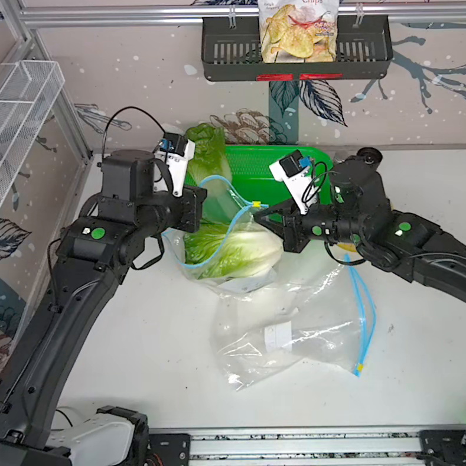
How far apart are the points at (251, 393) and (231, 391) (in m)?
0.041
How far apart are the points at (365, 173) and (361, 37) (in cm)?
49.5
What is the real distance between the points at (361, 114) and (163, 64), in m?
0.558
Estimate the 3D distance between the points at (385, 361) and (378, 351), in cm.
2.3
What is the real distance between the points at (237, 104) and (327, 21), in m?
0.385
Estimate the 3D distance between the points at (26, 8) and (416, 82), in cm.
96.0
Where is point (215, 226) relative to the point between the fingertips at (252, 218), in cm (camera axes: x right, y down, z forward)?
-6.8, 1.8, 3.8
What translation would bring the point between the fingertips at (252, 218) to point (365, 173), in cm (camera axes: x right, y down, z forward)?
15.7, -7.1, -14.8
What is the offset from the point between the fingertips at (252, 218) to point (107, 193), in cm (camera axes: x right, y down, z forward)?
-17.8, -4.6, -18.1
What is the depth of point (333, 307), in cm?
89.8
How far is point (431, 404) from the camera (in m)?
0.816
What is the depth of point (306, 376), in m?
0.842
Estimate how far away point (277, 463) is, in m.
0.748
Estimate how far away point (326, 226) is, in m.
0.637
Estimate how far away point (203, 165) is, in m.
1.028
